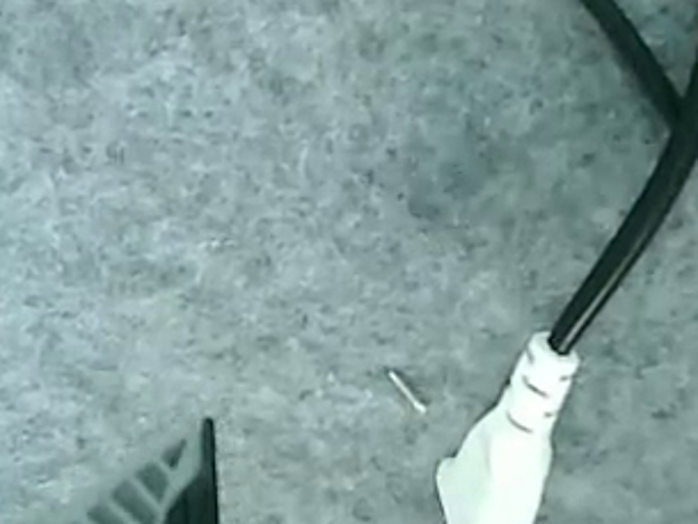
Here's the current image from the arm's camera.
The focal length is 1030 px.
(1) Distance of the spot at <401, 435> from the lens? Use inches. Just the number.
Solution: 7.4
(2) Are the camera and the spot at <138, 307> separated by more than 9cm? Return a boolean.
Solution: true
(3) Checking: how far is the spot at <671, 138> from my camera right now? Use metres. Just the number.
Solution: 0.154
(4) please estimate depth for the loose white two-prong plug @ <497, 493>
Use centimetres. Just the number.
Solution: 17.0
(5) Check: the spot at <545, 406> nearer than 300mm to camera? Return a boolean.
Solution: true
